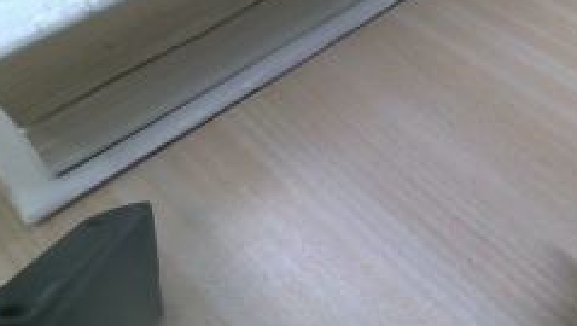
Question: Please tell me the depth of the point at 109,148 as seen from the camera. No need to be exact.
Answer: ~122mm

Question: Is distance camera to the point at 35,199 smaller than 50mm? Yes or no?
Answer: no

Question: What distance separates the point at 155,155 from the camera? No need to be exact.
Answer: ~122mm

